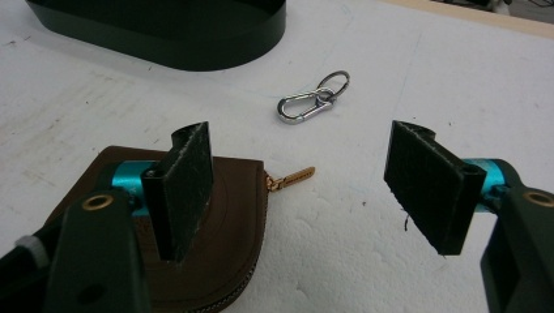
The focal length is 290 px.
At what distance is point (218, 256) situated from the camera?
0.132 metres

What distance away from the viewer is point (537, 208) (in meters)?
0.065

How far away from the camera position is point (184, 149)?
0.087 metres

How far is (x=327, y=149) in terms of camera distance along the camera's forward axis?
0.641ft

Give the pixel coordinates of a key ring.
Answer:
(312, 102)

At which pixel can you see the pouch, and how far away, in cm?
[222, 254], 13.2 cm

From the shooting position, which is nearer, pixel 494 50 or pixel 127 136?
pixel 127 136

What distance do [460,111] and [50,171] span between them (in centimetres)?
29.6

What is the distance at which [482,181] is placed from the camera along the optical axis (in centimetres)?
7.3

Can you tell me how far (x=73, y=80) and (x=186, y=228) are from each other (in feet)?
0.787

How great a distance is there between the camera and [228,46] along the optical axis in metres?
0.238

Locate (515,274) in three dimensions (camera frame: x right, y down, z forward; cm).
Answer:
(5.2, 2.6, 6.1)

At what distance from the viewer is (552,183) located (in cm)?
17.5

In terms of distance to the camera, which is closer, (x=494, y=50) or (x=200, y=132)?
(x=200, y=132)

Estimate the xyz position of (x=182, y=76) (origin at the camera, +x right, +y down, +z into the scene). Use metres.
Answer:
(-0.082, -0.070, 0.248)

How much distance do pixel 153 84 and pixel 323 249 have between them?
0.636ft

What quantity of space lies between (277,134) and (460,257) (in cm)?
13.1

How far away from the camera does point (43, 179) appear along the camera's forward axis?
18.5 cm
